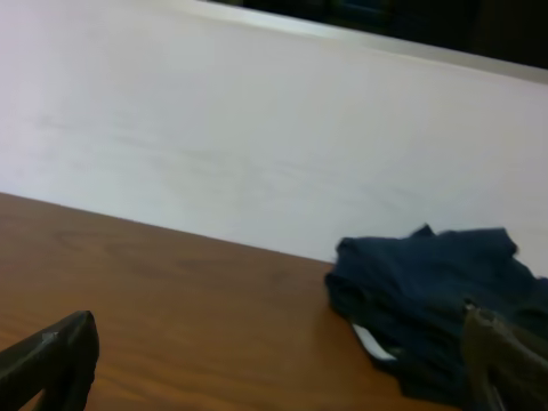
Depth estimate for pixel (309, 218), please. Approximately 24.9 in.
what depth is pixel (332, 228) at Approximately 25.0 in.
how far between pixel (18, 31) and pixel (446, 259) Approximately 28.7 in.
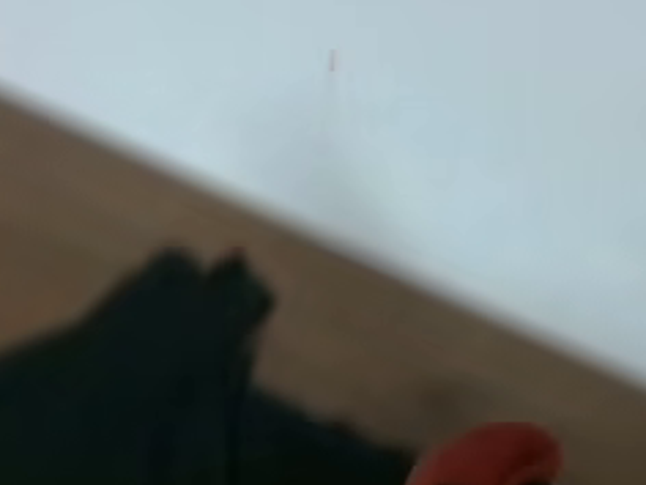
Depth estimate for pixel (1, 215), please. Approximately 28.3 in.
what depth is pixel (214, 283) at Approximately 27.6 in.
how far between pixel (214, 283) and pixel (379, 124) Approximately 6.8 in.
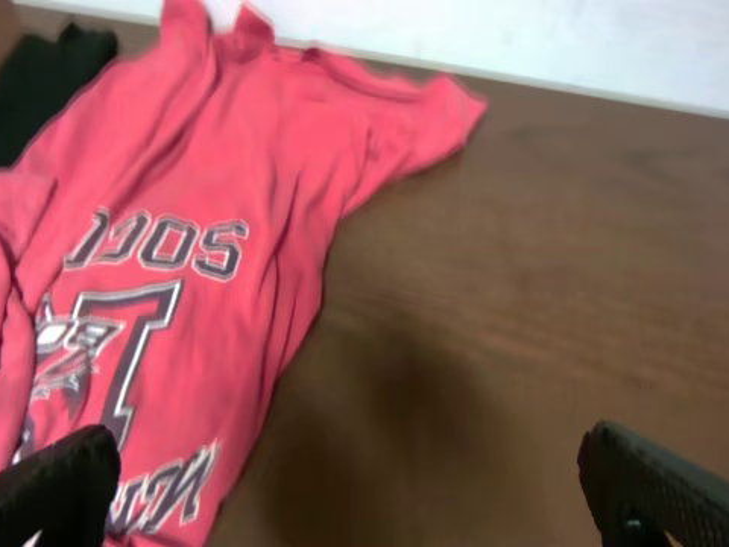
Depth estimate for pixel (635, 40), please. Approximately 19.3 in.
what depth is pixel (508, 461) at Approximately 11.2 in.
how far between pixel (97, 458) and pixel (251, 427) Approximately 7.6 in.
